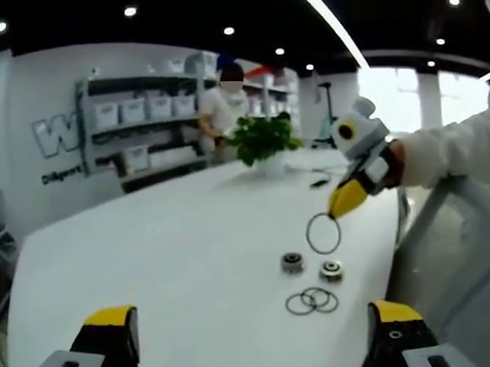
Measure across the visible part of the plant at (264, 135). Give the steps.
True size ≈ 28.0 cm
Endpoints: (234, 146), (290, 126)
Apparent size = √((290 − 234)² + (146 − 126)²) = 59 px
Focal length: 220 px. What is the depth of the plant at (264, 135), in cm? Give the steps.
Depth = focal length × true size / apparent size = 220 × 28.0 / 59 = 104.4 cm
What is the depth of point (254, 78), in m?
3.492
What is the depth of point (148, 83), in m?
2.138
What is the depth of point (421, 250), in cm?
30.1
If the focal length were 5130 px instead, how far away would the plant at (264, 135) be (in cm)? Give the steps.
Depth = focal length × true size / apparent size = 5130 × 28.0 / 59 = 2434.6 cm
